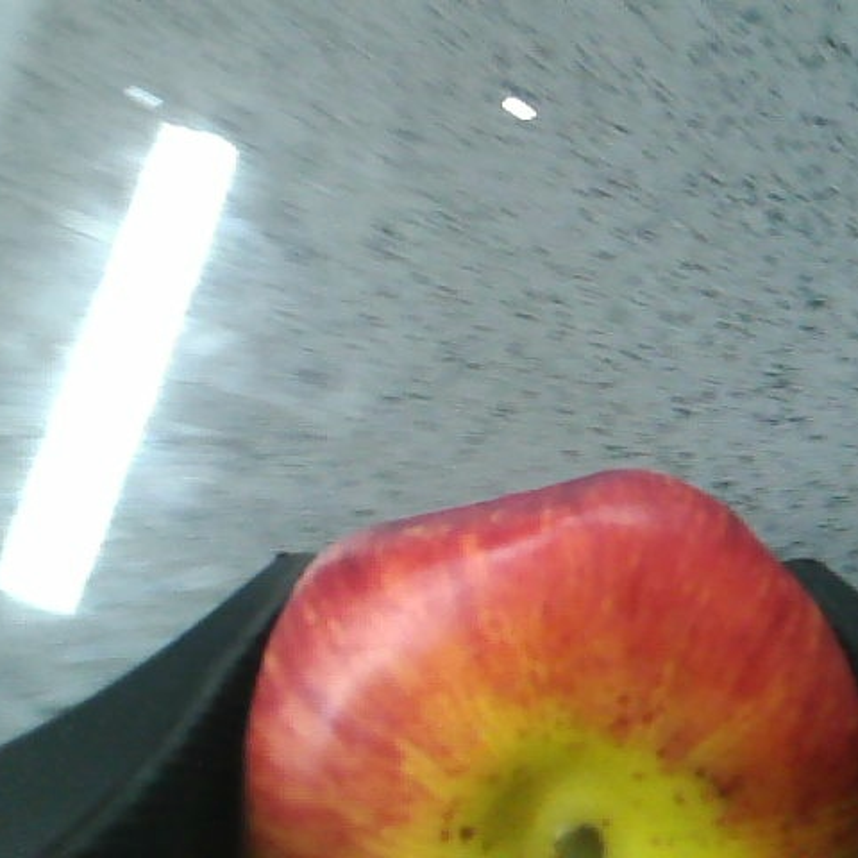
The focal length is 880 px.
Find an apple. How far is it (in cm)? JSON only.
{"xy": [578, 669], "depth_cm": 7.9}
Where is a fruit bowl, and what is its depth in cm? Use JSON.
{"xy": [133, 776], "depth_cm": 6.7}
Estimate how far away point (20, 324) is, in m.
0.238
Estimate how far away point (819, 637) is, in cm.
8.8
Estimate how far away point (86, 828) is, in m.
0.061
